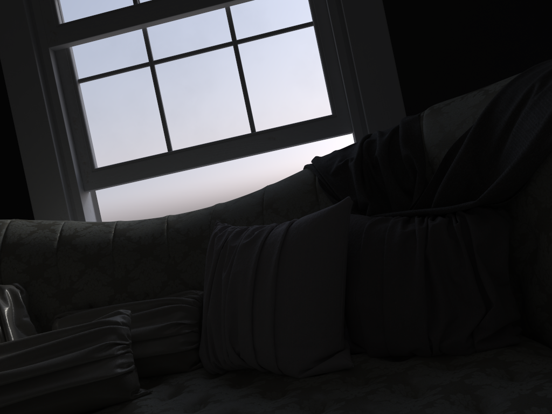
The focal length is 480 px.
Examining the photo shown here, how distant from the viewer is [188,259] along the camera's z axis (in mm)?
1709

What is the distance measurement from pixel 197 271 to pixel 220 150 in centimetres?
82

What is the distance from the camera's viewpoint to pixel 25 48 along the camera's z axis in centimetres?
232

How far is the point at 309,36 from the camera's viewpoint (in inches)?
90.5

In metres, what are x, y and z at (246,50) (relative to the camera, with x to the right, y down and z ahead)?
(-0.14, -0.81, 2.33)

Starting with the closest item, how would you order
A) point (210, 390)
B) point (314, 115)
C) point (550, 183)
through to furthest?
point (550, 183) → point (210, 390) → point (314, 115)

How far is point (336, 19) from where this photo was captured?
221 cm

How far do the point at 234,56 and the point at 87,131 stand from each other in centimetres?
83

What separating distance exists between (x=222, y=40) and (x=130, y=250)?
1179 mm

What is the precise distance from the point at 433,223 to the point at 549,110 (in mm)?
375

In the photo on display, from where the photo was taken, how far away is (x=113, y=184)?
7.82 ft

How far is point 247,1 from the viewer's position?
7.52ft

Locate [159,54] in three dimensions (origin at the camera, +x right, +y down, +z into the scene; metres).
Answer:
(-0.58, -0.81, 2.37)

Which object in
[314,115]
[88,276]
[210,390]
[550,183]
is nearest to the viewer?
[550,183]

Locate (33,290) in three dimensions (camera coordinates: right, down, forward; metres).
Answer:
(-0.88, 0.27, 1.72)

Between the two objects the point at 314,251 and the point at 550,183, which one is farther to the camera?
the point at 314,251

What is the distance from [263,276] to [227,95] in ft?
4.25

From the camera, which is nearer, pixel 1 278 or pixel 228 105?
pixel 1 278

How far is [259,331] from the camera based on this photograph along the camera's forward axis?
4.19ft

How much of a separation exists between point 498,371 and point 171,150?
1.79 meters

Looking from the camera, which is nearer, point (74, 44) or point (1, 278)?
point (1, 278)

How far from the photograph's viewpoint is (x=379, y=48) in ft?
7.10

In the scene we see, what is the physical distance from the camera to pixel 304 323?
4.08 feet
